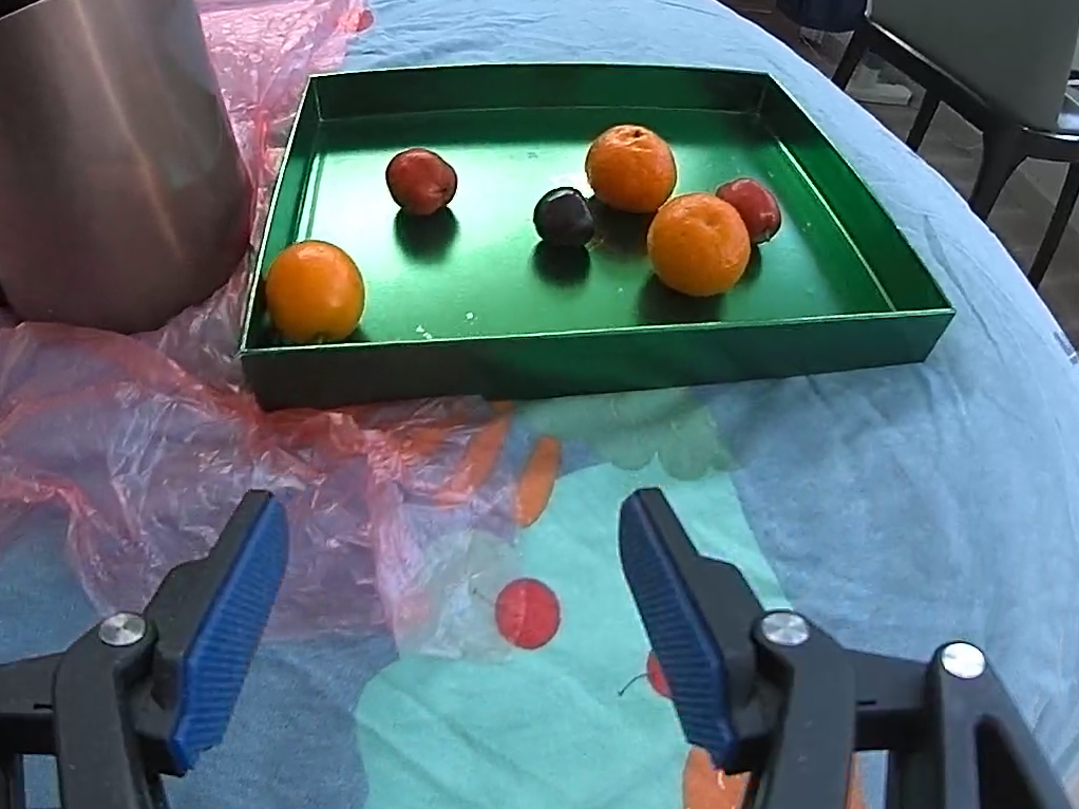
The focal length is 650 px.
If a plate must go to the right of both the orange at pixel <697, 239> and the plum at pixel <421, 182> in the image, which one must it go beside, the orange at pixel <697, 239> or the plum?
=> the orange
Viewing this image upside down (turned, not mirrored), which side of the plum is the orange at pixel <697, 239> on, right or left?
=> left
